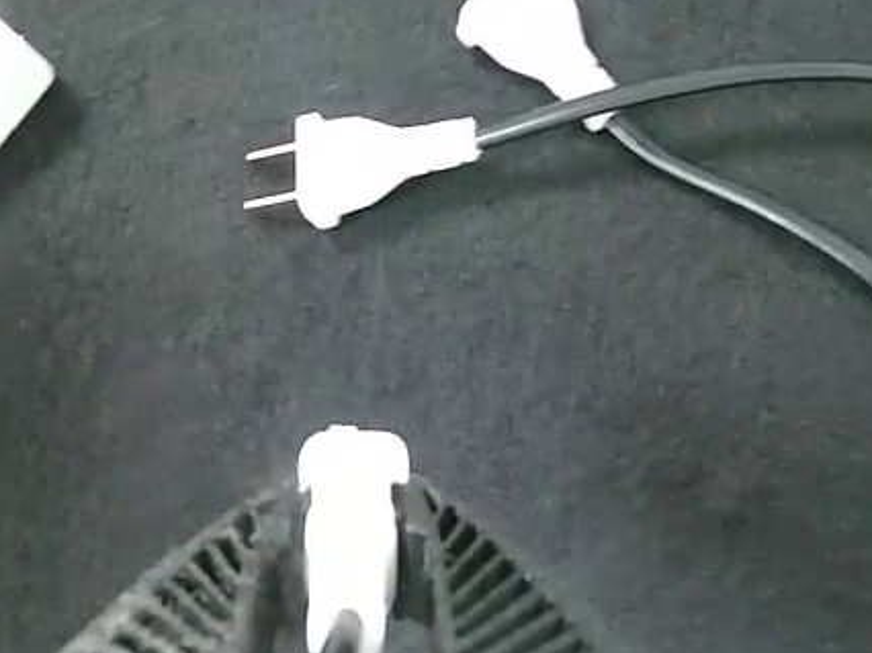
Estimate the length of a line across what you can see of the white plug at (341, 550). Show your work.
Actual size ≈ 1.2 cm
Edges: (303, 546), (397, 556)
Size in pixels = sqrt((397 - 303)^2 + (556 - 546)^2) = 95 px
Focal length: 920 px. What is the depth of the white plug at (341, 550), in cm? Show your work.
Depth = focal length * actual size / size in pixels = 920 * 1.2 / 95 = 11.6 cm
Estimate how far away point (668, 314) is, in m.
0.194
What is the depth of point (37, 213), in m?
0.222
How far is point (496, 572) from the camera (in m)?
0.111
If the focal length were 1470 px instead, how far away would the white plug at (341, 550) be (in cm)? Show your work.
Depth = focal length * actual size / size in pixels = 1470 * 1.2 / 95 = 18.6 cm
